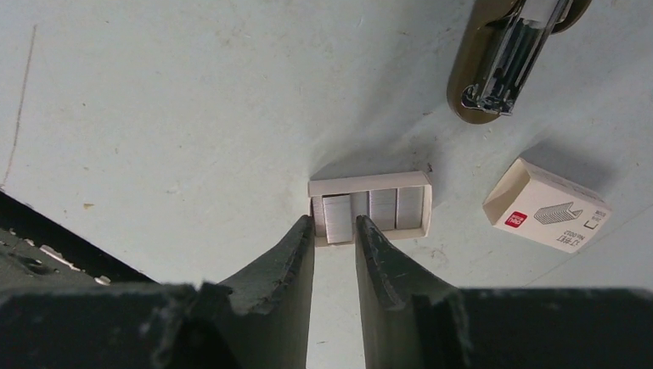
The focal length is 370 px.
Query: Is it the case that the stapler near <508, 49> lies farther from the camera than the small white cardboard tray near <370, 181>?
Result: Nope
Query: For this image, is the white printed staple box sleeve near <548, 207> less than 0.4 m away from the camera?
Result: Yep
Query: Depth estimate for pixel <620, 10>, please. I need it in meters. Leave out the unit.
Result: 0.141
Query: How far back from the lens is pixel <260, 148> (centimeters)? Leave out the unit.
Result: 15.9
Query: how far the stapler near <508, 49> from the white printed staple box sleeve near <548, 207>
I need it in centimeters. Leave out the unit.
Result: 8.1
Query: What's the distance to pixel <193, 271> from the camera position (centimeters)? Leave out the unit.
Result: 19.2
